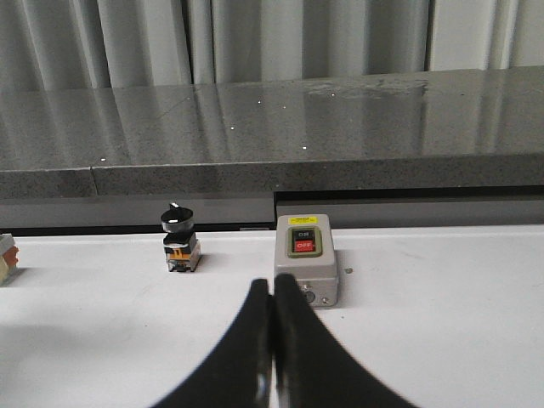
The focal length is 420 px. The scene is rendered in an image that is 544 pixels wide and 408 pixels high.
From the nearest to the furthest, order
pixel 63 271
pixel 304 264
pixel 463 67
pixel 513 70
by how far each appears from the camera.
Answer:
pixel 304 264
pixel 63 271
pixel 513 70
pixel 463 67

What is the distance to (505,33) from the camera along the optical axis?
988mm

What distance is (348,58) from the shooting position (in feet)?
3.56

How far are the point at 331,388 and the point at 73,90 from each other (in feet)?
3.93

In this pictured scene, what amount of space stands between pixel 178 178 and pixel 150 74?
0.71 metres

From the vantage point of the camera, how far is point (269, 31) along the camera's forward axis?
1.07 meters

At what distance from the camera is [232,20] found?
1035 mm

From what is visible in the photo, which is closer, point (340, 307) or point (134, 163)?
point (340, 307)

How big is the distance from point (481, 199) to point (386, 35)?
2.234 ft

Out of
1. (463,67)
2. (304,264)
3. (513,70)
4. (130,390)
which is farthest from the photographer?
(463,67)

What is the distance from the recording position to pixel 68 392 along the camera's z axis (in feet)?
1.06

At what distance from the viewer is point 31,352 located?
1.198ft

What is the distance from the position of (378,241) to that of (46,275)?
0.38 meters

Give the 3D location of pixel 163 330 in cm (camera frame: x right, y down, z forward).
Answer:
(-9.6, 12.4, 38.2)

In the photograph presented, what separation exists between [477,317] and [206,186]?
1.042 feet

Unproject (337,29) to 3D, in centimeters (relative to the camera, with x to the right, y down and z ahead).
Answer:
(17.5, -42.0, 107.4)

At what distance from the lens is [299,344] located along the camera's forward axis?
7.8cm

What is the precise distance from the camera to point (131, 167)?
0.51m

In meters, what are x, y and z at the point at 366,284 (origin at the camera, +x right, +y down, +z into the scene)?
(0.098, 0.091, 0.424)

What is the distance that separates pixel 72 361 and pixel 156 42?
88.5cm

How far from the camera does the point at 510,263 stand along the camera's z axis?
0.44 meters

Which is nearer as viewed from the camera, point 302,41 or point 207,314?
point 207,314

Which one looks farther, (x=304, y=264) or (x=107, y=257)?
(x=107, y=257)
